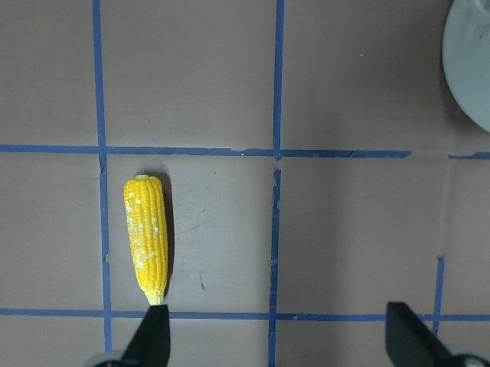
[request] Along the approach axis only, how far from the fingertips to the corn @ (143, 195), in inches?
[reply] 11.5 in
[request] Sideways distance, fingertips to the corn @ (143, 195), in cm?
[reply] 14.6 cm to the left
